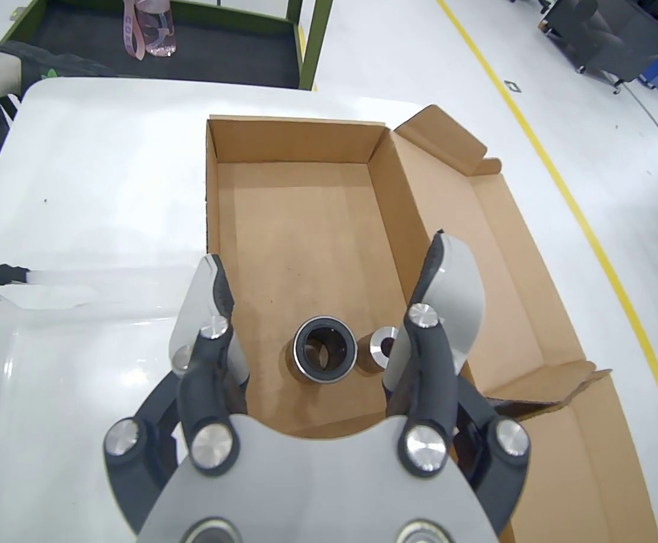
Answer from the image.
(1) Tell me how far it is between the spot at pixel x=566, y=334 and the small metal bushing @ x=381, y=349. (Unit: centimetres)
Solution: 30.9 cm.
(2) Tell me how far it is between the spot at pixel x=353, y=257 and the spot at pixel x=332, y=81. (Unit: centimetres)
Solution: 135.0 cm.
(3) Tell me how far it is between the spot at pixel x=294, y=374 and the spot at pixel x=363, y=286. (Unit: centimetres)
Solution: 12.0 cm.
(4) Tell me how far it is between the spot at pixel x=68, y=107 and the spot at pixel x=593, y=415. (Unit: centimetres)
Solution: 76.8 cm.
(5) Please report the distance between the lens and the small metal bushing @ x=381, y=349. (Unit: centimetres)
Solution: 26.6 cm.
